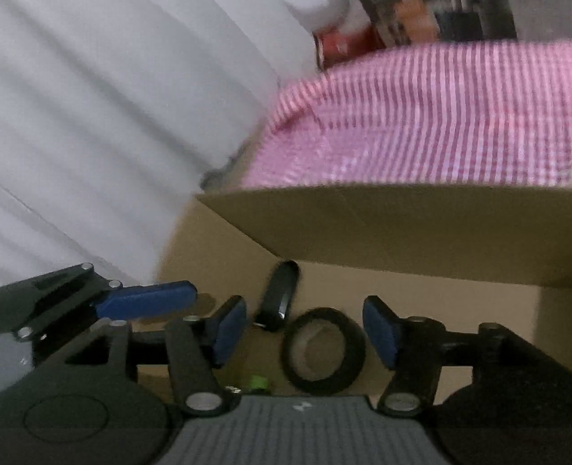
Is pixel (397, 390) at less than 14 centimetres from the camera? yes
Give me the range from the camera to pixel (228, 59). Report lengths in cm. Depth: 117.0 centimetres.
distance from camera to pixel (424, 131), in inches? 11.1 inches from the camera.
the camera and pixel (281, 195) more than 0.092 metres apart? yes
